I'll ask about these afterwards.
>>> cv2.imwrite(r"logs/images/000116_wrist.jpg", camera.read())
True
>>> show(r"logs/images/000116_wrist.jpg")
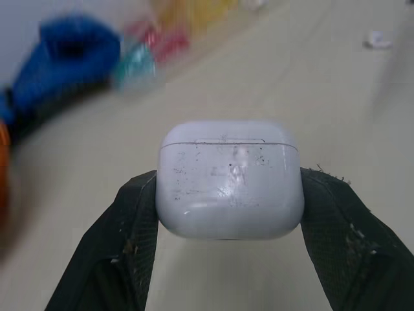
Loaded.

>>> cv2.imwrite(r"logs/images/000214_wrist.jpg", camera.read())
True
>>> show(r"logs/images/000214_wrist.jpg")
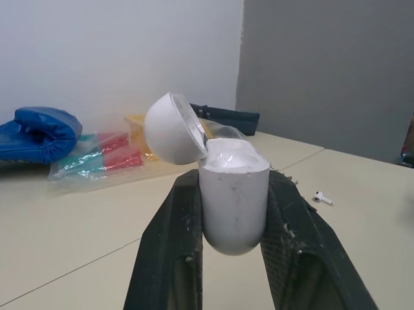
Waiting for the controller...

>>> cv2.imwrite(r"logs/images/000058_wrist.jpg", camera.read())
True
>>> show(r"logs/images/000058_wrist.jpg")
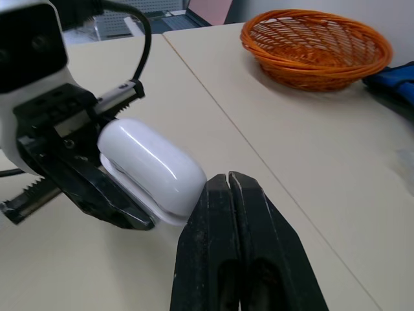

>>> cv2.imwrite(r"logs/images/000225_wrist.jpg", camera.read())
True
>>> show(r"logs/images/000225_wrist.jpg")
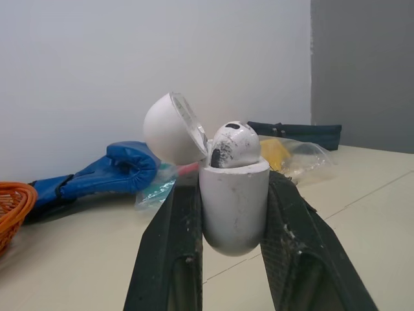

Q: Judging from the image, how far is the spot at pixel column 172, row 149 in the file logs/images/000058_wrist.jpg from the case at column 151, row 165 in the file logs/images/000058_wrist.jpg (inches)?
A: 0.4
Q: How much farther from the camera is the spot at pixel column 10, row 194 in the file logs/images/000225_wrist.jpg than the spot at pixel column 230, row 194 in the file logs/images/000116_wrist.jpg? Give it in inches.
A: 12.9
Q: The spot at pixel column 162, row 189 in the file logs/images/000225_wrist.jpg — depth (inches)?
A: 17.2
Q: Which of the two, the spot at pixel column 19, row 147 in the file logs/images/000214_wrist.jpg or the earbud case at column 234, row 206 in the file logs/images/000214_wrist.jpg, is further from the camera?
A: spot at pixel column 19, row 147 in the file logs/images/000214_wrist.jpg
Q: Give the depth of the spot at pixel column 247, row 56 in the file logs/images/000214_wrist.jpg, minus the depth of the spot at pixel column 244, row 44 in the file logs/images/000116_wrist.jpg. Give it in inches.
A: 19.3
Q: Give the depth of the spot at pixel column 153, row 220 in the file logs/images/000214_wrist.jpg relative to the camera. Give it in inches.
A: 2.6
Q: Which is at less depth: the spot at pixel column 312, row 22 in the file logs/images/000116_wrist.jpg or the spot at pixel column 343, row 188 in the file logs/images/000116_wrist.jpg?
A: spot at pixel column 343, row 188 in the file logs/images/000116_wrist.jpg
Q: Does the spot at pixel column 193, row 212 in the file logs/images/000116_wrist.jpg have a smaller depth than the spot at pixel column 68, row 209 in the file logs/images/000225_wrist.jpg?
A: Yep
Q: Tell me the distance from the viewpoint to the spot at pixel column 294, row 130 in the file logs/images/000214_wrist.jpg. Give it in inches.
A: 33.1
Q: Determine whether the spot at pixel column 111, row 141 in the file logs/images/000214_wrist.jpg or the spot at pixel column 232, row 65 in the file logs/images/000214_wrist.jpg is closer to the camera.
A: spot at pixel column 111, row 141 in the file logs/images/000214_wrist.jpg
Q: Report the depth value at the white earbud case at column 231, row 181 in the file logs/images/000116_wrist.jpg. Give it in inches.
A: 3.2
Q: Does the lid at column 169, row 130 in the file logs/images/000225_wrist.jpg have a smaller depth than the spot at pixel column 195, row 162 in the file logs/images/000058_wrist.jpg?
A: Yep
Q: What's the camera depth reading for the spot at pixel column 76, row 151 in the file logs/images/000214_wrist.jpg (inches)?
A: 17.5
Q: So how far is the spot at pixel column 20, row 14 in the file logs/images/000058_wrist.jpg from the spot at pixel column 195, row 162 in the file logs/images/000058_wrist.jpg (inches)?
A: 4.0
